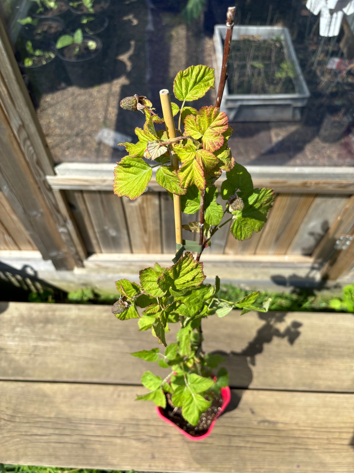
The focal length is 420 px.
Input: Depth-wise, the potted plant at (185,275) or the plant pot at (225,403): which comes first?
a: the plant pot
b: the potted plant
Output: b
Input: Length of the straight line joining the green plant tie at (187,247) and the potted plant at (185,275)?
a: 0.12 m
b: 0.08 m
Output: b
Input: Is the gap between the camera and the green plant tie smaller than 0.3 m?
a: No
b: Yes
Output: a
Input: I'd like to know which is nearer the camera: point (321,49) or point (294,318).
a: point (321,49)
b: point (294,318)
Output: a
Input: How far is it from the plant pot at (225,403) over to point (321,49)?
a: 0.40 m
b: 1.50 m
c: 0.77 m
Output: c
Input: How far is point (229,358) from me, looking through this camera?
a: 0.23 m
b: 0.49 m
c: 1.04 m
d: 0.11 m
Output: c
